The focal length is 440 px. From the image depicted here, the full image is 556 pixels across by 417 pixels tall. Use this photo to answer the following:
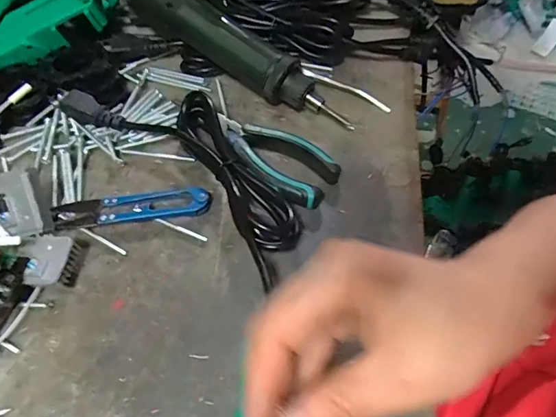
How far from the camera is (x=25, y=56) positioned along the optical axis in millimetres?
402

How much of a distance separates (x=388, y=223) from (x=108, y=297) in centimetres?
20.1

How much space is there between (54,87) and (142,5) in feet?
0.369

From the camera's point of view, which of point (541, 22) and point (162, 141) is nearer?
point (162, 141)

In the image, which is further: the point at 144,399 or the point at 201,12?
the point at 201,12

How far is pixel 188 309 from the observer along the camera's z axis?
28.9cm

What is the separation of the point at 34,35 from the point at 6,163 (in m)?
0.126

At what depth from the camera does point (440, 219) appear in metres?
1.018

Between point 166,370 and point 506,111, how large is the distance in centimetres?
152.4

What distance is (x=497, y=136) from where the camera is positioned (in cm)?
140.4

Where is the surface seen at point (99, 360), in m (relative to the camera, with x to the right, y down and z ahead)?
(-0.110, 0.093, 0.270)

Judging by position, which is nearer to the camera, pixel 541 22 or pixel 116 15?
pixel 116 15

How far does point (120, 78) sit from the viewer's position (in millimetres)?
403

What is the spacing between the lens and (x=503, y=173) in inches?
42.06

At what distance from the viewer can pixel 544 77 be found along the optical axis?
62.20 inches

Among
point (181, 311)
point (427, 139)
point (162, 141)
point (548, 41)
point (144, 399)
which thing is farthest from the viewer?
point (548, 41)

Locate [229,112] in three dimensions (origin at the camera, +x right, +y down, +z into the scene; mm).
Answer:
(-44, -86, 394)

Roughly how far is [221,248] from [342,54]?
230 mm

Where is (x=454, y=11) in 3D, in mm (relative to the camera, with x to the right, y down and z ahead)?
(434, -485, 1085)

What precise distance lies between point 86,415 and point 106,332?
0.160 feet

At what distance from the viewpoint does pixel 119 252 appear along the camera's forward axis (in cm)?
31.1

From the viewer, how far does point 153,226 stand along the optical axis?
322 mm

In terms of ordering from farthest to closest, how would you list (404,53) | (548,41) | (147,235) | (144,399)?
(548,41) → (404,53) → (147,235) → (144,399)
